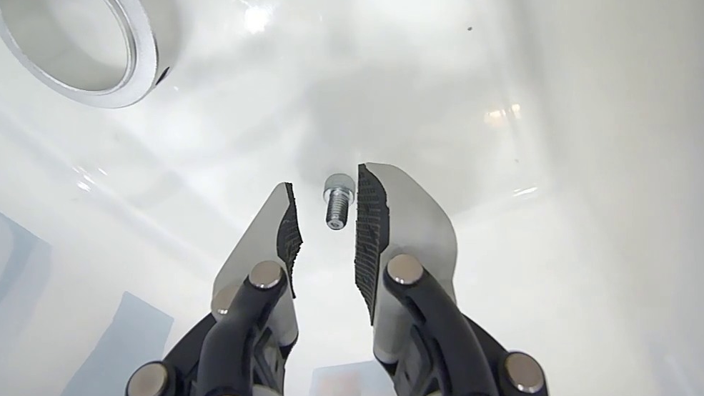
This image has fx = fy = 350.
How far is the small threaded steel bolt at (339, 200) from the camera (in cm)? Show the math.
True span ~ 2.3 cm
Endpoints: (339, 173), (339, 229)
Span in the image = 229 - 173 = 56 px
Depth = focal length * true span / span in the image = 350 * 2.3 / 56 = 14.4 cm
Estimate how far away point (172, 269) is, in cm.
19.4
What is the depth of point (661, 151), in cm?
11.6
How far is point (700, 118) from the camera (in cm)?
10.3
